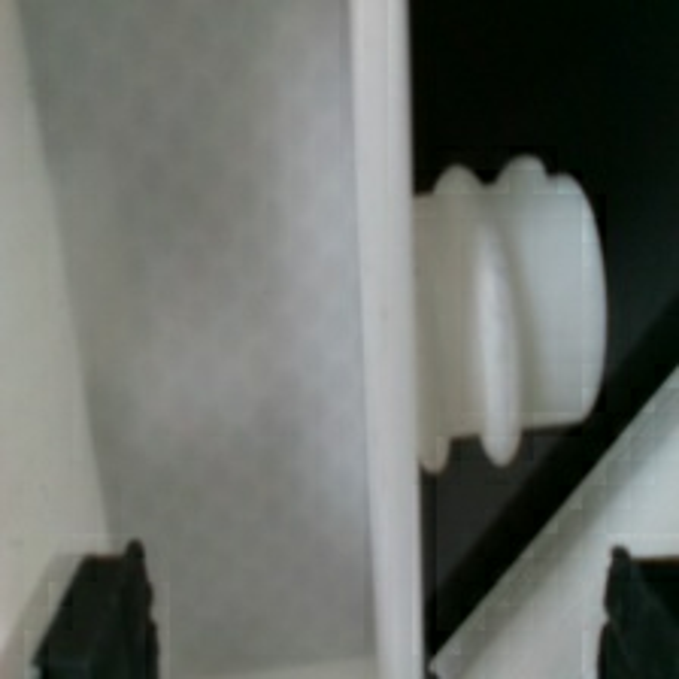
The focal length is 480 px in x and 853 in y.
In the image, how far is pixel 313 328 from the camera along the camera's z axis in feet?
0.328

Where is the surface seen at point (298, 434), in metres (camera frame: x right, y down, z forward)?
(-0.010, 0.012, 0.104)

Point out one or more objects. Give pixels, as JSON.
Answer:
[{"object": "ribbed white plastic knob", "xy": [504, 316]}, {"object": "thin upright white plastic wall", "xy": [377, 274]}]

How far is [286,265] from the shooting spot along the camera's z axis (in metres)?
0.098

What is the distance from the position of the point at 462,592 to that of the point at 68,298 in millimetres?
91

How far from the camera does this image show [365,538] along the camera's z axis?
4.26 inches

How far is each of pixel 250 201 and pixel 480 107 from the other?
1.83 inches

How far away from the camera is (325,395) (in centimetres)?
10.3

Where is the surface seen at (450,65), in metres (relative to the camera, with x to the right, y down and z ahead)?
(0.020, -0.029, 0.093)

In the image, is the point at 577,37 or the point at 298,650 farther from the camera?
the point at 298,650

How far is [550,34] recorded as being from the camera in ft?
0.302

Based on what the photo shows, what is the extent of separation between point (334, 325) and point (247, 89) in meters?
0.031

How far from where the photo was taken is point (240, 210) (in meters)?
0.095

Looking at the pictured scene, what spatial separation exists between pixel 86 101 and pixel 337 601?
79mm

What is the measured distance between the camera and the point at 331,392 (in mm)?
103

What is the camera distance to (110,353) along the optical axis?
0.273 ft

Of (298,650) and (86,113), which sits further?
(298,650)
